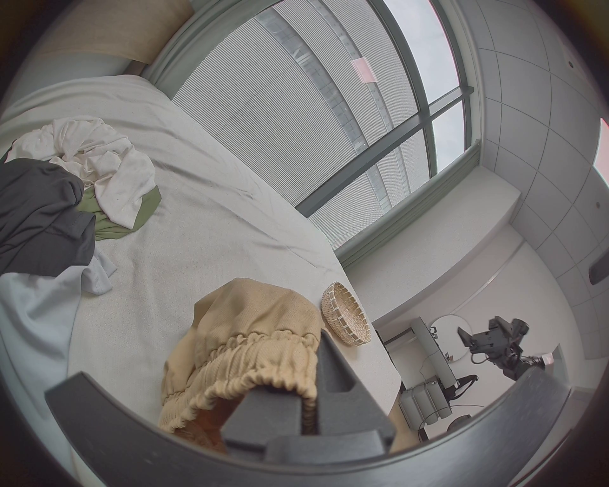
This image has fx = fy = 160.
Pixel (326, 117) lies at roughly 105.8 cm from the camera.
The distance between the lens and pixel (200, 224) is 35.2 cm.
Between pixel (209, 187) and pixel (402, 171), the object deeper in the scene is pixel (402, 171).
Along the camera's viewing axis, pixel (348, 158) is 135.6 cm out.
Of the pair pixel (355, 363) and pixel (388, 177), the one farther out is pixel (388, 177).
